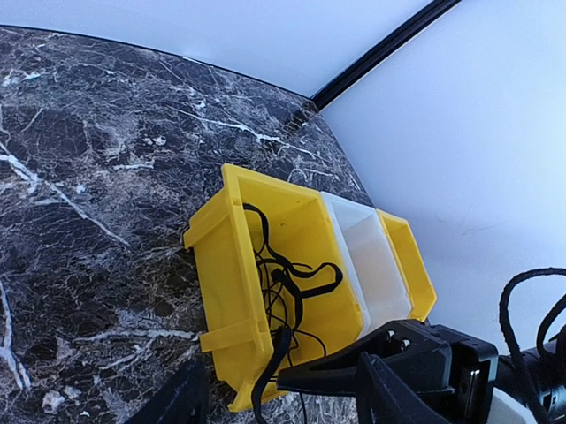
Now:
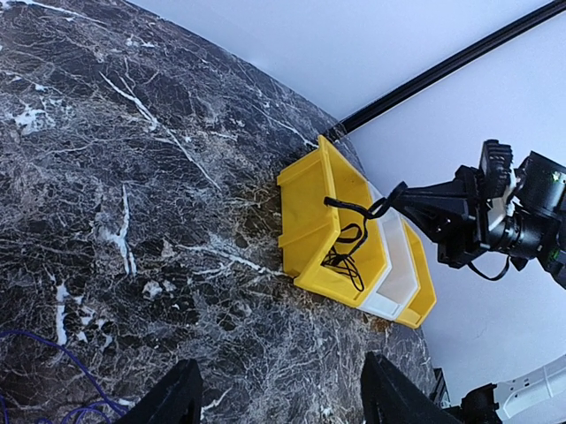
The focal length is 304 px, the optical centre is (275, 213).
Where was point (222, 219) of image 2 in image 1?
[133, 286]
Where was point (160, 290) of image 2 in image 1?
[62, 399]
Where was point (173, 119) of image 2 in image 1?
[60, 167]
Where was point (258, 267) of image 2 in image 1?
[191, 334]
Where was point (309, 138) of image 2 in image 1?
[264, 131]
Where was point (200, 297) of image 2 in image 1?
[113, 395]
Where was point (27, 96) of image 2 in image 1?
out of view
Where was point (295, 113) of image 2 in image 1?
[244, 104]
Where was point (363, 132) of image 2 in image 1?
[338, 105]
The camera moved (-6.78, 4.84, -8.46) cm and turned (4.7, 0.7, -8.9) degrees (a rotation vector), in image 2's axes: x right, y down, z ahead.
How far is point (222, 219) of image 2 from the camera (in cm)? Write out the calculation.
In image 1: (133, 286)
Lens distortion: too large to triangulate
Depth ≈ 28.6 cm
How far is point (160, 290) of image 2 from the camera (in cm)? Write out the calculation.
In image 1: (62, 399)
Lens distortion: too large to triangulate
Depth ≈ 20.5 cm
